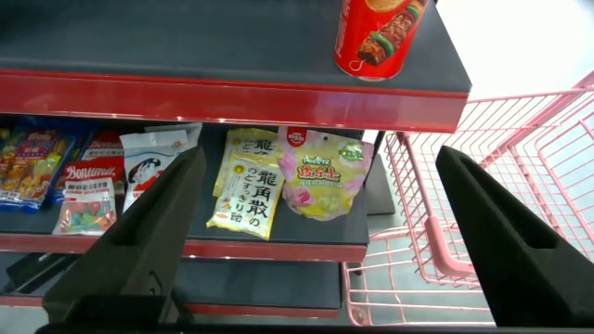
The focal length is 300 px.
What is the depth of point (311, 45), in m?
0.300
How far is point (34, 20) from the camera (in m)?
0.312
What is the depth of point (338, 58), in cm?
27.7
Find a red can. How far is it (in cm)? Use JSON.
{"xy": [378, 26], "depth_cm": 23.1}
